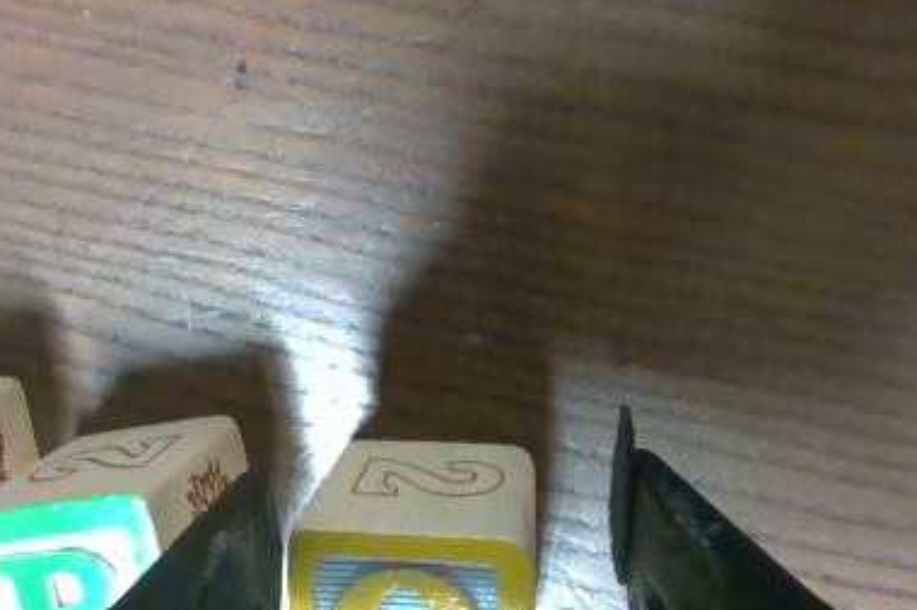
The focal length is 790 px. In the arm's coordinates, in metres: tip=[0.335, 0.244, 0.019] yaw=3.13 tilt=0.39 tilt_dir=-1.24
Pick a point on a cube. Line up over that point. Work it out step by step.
Cube: pixel (416, 531)
Going straight down, the gripper lands at: (429, 534)
Offset right in the picture ≈ -0.001 m
Offset up in the picture ≈ 0.002 m
Picture right, in the arm's axes = (cos(yaw), sin(yaw)) = (cos(3.13), sin(3.13)) = (-1.000, 0.012)
Picture up, in the arm's axes = (-sin(yaw), cos(yaw)) = (-0.012, -1.000)
Move = offset right × picture right + offset up × picture up = -0.001 × (-1.000, 0.012) + 0.002 × (-0.012, -1.000) = (0.001, -0.002) m
New position = tip + move = (0.335, 0.244) + (0.001, -0.002) = (0.336, 0.242) m
Length of the move = √(0.001² + (-0.002)²) = 0.002 m
Lined up to begin with (within 0.02 m)? 0.002 < 0.02, so yes
